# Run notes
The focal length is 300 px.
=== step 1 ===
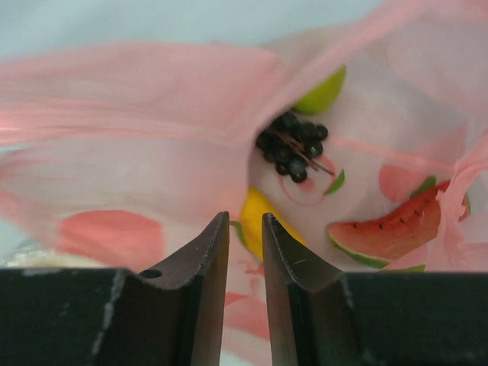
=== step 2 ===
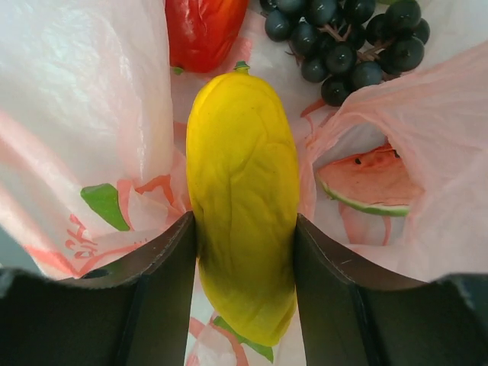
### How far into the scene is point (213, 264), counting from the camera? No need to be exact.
126 millimetres

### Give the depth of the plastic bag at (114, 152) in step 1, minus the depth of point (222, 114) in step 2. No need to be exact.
236 millimetres

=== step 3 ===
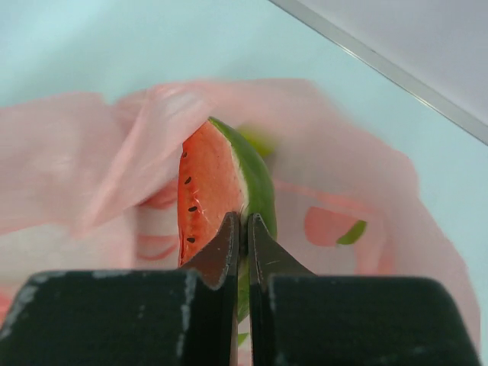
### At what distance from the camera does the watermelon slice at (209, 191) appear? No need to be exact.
156 millimetres

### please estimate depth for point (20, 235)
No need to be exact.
315 millimetres

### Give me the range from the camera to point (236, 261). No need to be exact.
87 millimetres

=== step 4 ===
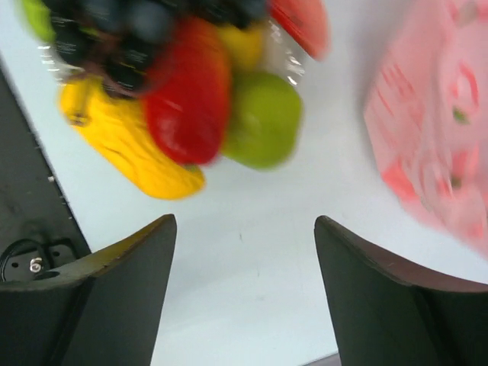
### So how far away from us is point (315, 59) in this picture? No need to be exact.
307 millimetres

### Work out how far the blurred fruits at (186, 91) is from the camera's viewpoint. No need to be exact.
182 millimetres

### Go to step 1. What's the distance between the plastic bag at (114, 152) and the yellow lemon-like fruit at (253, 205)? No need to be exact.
172 millimetres

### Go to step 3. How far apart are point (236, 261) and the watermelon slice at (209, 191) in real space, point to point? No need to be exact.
73 millimetres

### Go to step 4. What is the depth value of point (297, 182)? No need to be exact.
350 millimetres

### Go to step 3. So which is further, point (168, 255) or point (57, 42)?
point (57, 42)

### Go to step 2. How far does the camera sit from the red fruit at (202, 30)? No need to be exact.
167 millimetres

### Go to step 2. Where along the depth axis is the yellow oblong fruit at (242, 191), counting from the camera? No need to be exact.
114 millimetres

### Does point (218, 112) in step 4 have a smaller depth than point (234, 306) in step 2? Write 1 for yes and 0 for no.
0

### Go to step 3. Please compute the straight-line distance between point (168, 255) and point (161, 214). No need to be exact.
46 millimetres

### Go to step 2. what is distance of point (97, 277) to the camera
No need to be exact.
70 millimetres

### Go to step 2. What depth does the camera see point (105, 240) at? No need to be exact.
136 millimetres

